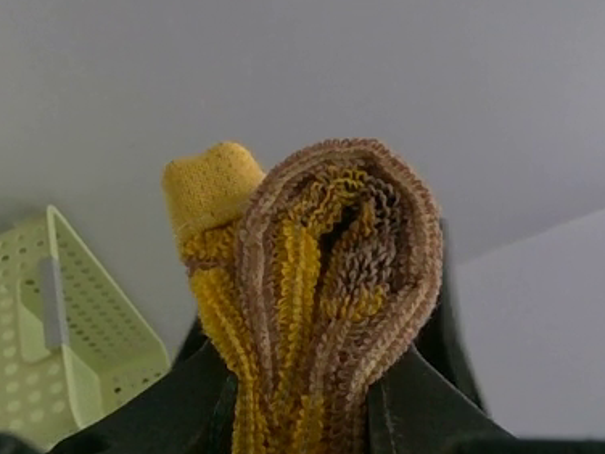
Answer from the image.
Between the point at (24,202) and the point at (493,309), the greater distance from the camera belongs to the point at (493,309).
Between the point at (148,251) and the point at (541,34), the greater distance from the camera belongs to the point at (148,251).
Between the point at (354,181) and the point at (509,166), the greater distance from the camera belongs to the point at (509,166).
